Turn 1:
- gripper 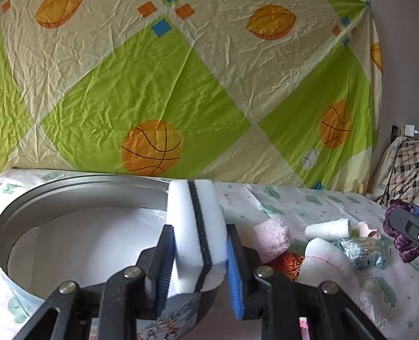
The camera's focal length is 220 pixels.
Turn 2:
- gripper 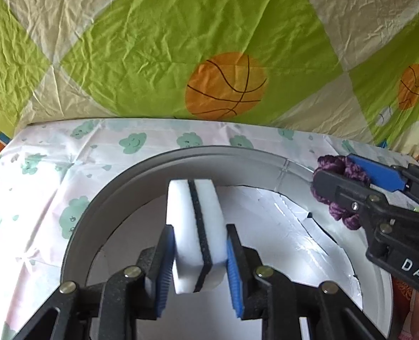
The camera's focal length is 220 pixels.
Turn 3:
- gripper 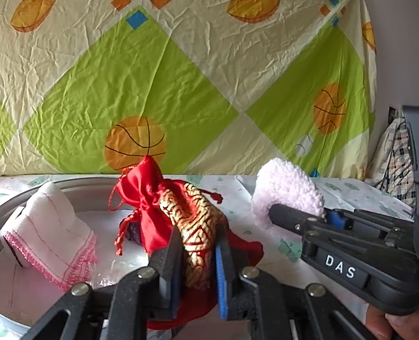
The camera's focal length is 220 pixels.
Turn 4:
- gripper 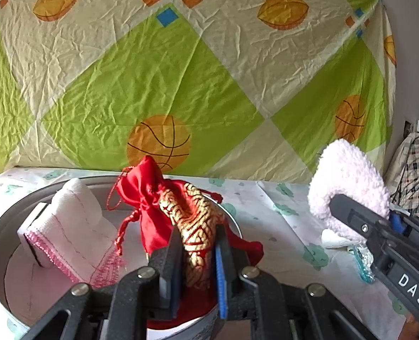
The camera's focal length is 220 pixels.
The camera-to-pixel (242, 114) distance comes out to 484 mm.
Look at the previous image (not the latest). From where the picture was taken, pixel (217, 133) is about 516 mm away.
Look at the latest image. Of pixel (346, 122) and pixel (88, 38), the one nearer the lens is pixel (88, 38).
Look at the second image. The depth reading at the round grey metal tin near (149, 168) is 209 mm.
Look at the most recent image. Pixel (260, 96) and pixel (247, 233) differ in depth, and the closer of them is pixel (247, 233).
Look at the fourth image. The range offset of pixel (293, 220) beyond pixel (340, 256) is 101 mm.
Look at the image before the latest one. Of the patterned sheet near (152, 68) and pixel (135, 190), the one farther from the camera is the patterned sheet near (152, 68).
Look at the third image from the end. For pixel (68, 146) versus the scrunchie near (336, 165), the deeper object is pixel (68, 146).
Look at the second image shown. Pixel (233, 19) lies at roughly 280 mm from the camera.
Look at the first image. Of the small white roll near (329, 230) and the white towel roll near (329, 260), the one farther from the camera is the small white roll.
